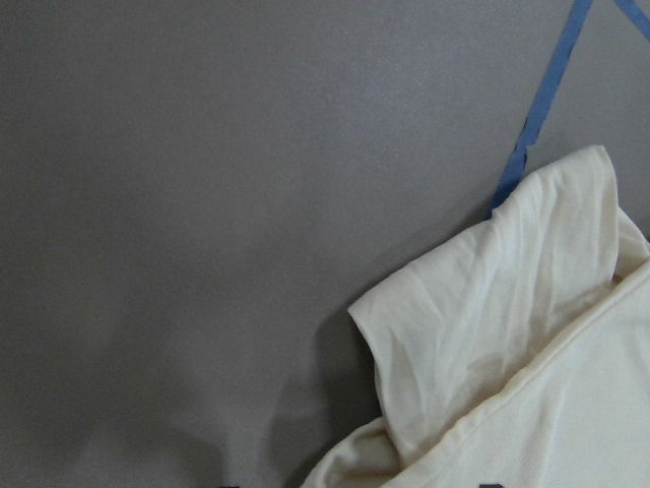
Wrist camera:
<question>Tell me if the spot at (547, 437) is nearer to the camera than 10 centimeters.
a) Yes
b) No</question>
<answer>b</answer>
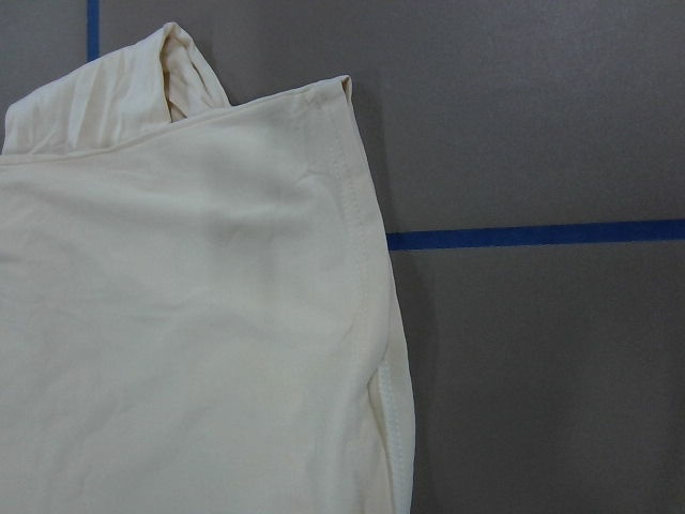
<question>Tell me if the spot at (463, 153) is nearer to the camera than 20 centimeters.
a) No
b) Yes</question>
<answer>a</answer>
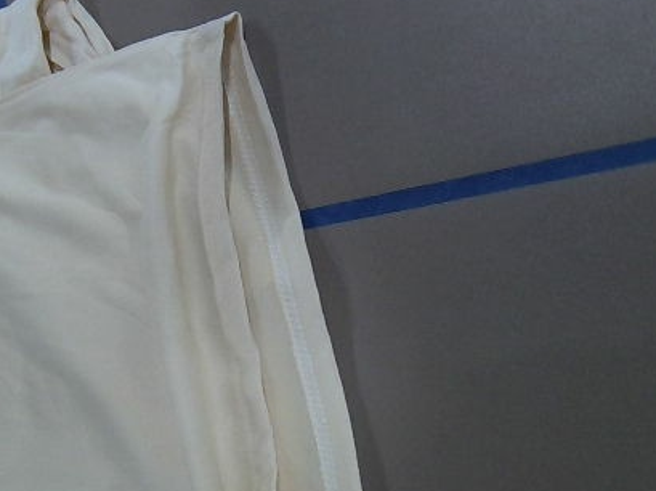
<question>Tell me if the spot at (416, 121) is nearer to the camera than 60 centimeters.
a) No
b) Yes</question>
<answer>b</answer>
